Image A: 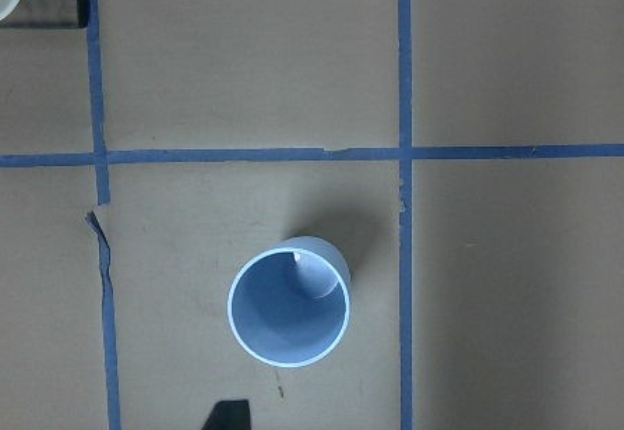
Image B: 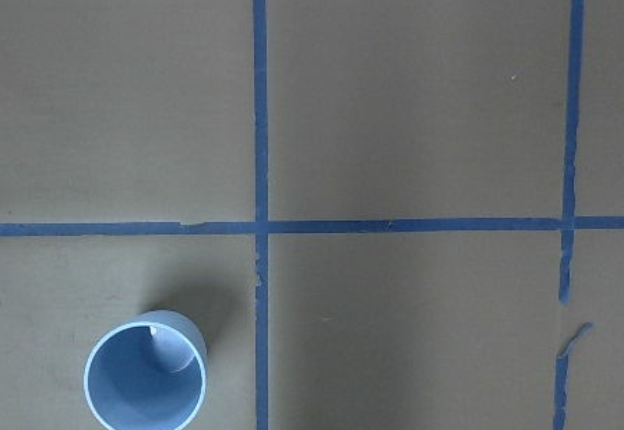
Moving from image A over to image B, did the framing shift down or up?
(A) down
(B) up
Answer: B
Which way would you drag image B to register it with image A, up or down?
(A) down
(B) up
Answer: B
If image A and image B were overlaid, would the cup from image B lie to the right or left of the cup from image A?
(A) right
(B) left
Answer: B
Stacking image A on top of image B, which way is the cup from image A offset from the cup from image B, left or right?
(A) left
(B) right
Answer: B
